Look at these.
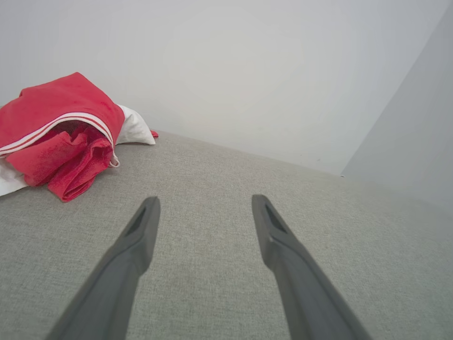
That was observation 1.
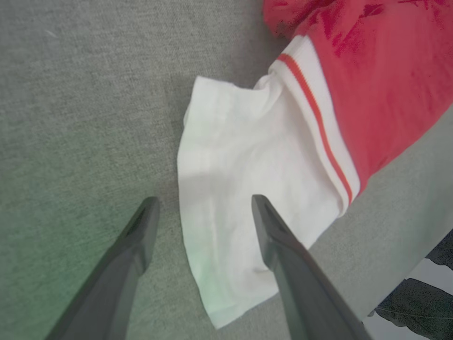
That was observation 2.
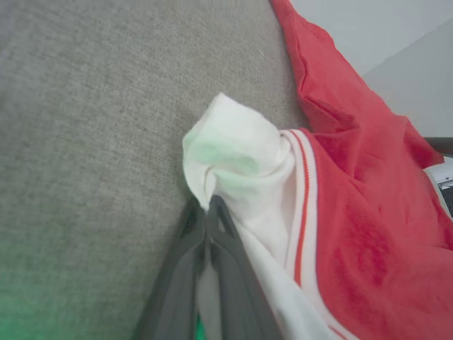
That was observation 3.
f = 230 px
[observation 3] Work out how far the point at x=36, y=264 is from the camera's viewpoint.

Approximately 5 centimeters.

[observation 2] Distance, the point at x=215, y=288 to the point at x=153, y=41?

Approximately 13 centimeters.

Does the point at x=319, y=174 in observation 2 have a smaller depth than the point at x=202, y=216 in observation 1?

Yes.

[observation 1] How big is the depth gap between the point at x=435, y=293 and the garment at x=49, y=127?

Approximately 8 centimeters.

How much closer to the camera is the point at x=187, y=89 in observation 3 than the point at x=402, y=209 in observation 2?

14 centimeters.

